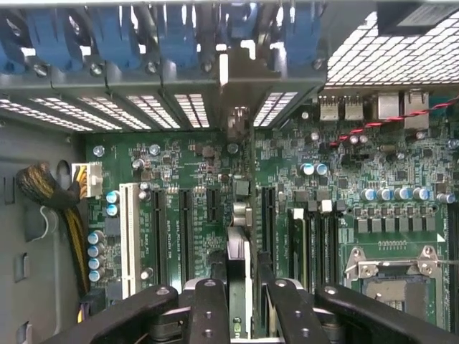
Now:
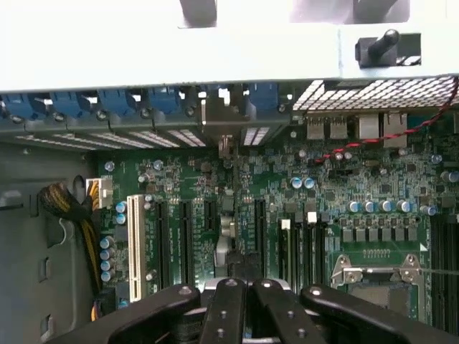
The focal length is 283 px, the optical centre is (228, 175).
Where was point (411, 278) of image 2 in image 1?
[429, 271]
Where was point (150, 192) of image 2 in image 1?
[145, 180]
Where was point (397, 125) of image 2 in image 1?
[419, 104]
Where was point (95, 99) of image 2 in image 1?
[88, 49]
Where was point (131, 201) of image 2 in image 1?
[124, 190]
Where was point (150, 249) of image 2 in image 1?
[146, 244]
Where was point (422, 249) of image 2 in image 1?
[439, 239]
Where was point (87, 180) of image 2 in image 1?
[74, 164]
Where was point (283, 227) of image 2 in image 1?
[296, 217]
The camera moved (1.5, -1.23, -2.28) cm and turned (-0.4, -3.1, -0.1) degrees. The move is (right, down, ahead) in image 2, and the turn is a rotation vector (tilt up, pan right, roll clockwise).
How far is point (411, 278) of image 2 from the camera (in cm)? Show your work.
In image 1: (429, 271)
Lens distortion: small
With the camera's turn undone = (429, 271) rotated by (0.4, 3.1, 0.1) degrees = (452, 273)
Parallax in x = 452 - 411 = 41 px
Pixels from centre = 452 - 228 = 224 px
Depth = (focal length * move right - pixels from centre * move ahead) / parallax = (283 * 1.5 - 224 * (-2.28)) / 41 = (424.5 - (-510.72)) / 41 = 935.22 / 41 = 22.8 cm
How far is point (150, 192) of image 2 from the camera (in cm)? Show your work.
In image 1: (145, 180)
Lens distortion: small
With the camera's turn undone = (145, 180) rotated by (0.4, 3.1, 0.1) degrees = (161, 178)
Parallax in y = 178 - 192 = -14 px
Pixels from centre = 178 - 175 = 3 px
Depth = (focal length * move down - pixels from centre * move ahead) / parallax = (283 * (-1.23) - 3 * (-2.28)) / (-14) = (-348.09 - (-6.84)) / (-14) = -341.25 / (-14) = 24.4 cm
